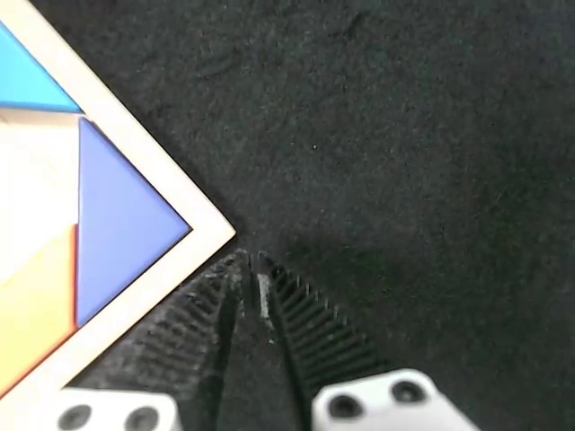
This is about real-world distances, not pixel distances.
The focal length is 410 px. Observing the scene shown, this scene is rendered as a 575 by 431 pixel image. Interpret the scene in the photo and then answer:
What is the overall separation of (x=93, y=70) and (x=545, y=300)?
0.182 metres

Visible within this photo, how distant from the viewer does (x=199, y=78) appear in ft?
0.448

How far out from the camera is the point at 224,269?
0.395 ft

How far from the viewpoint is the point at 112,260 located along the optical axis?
0.439 ft

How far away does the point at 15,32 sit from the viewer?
0.416 feet

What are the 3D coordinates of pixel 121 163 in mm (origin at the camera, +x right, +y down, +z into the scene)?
(-52, -15, 132)

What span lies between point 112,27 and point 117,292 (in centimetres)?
8.6

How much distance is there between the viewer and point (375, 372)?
84mm

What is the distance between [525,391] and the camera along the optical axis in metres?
0.159

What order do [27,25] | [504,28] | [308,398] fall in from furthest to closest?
[504,28]
[27,25]
[308,398]

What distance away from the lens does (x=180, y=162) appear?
138 millimetres

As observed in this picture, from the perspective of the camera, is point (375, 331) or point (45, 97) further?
point (375, 331)

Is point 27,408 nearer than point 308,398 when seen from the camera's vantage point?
No

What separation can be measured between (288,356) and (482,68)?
0.123 meters

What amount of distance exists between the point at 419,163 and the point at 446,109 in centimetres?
2.1

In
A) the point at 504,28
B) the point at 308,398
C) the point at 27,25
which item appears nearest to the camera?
the point at 308,398

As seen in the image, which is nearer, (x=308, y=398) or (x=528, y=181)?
(x=308, y=398)

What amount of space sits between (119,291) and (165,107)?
0.063 meters

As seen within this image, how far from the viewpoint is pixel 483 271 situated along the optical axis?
153 millimetres

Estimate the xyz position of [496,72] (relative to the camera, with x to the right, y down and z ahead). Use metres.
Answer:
(0.077, -0.050, 0.148)

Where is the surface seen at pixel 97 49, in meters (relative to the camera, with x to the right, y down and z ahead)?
(-0.059, -0.051, 0.132)

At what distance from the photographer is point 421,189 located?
0.485 feet

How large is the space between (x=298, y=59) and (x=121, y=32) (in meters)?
0.058
